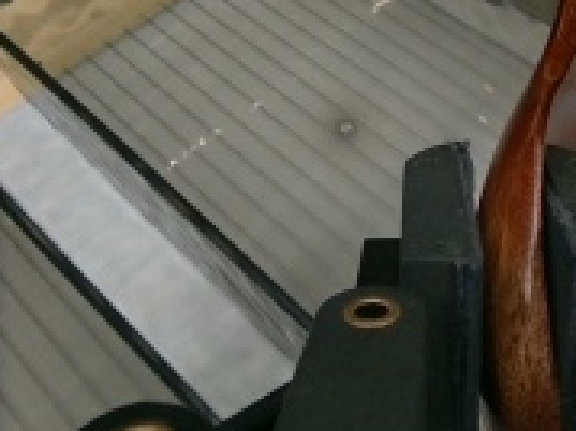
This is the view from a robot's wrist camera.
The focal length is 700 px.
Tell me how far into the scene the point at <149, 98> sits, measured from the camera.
30 centimeters.
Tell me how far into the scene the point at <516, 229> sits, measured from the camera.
8 centimeters.
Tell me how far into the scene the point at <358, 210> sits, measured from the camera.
26 centimeters.
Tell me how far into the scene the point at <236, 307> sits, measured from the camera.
25 centimeters.
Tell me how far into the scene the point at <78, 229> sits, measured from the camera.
27 centimeters.
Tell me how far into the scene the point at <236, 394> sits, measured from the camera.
23 centimeters.
